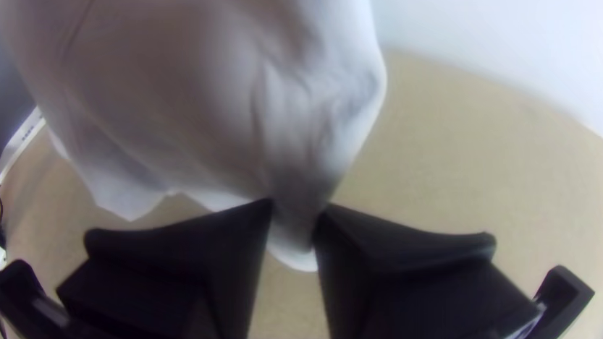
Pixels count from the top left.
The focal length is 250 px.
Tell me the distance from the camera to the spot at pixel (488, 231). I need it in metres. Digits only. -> 0.162
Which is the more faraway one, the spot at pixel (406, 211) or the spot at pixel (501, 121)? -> spot at pixel (501, 121)
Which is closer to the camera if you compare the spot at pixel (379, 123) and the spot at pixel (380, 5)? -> spot at pixel (379, 123)
